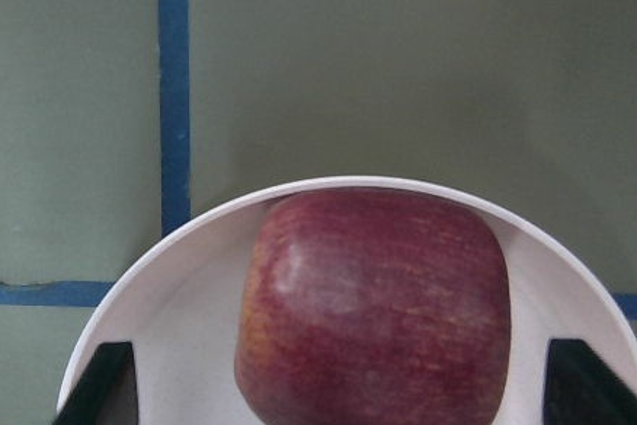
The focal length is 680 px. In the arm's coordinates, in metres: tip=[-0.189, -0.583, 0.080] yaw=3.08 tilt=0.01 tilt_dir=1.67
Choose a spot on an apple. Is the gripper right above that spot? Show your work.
Apple: at (371, 322)
Going straight down, the gripper lands at: (338, 360)
Offset right in the picture ≈ 0.007 m
Offset up in the picture ≈ 0.010 m
Picture right, in the arm's axes = (cos(yaw), sin(yaw)) = (cos(3.08), sin(3.08)) = (-0.998, 0.062)
Picture up, in the arm's axes = (-sin(yaw), cos(yaw)) = (-0.062, -0.998)
Move = offset right × picture right + offset up × picture up = 0.007 × (-0.998, 0.062) + 0.010 × (-0.062, -0.998) = (-0.008, -0.010) m
Goal = tip + move = (-0.189, -0.583) + (-0.008, -0.010) = (-0.197, -0.593) m
Length of the move = √((-0.008)² + (-0.010)²) = 0.013 m
Lined up (within 0.02 m)? 0.013 < 0.02, so yes
